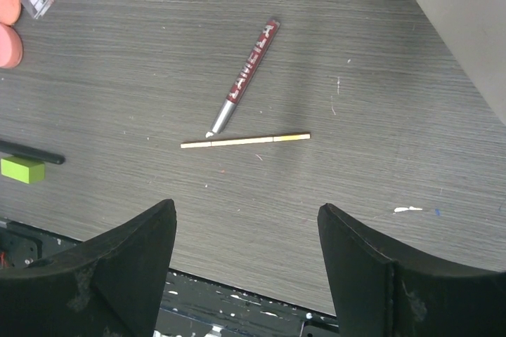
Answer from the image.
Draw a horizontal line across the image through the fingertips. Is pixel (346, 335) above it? No.
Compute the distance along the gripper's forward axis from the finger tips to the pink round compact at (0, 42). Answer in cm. The pink round compact at (0, 42): 29.6 centimeters.
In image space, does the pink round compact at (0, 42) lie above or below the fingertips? In the shot, the pink round compact at (0, 42) is above the fingertips.
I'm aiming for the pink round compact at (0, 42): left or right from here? The answer is left.
